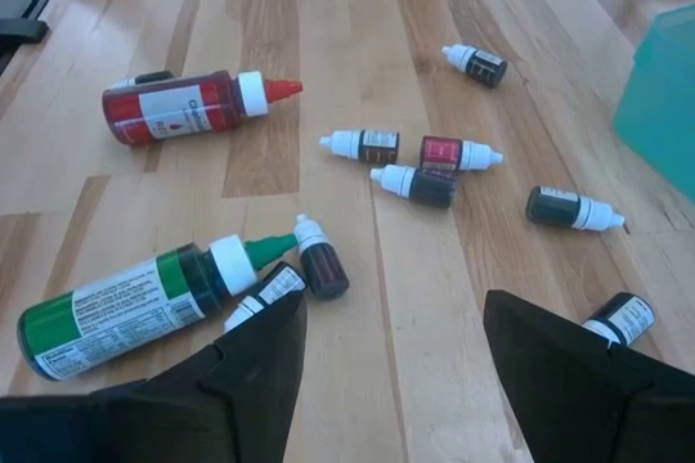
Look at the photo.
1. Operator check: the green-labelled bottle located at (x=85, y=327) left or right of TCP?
left
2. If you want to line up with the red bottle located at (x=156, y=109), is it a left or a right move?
left
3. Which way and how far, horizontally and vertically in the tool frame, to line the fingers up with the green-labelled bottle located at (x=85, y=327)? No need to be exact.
left by 12 cm, down by 4 cm
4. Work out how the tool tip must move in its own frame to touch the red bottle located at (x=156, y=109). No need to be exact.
left by 13 cm, up by 4 cm, forward by 17 cm
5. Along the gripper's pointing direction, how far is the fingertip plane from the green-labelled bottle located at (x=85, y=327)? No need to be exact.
5 cm
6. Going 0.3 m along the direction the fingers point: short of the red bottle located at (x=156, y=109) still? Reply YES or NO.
NO
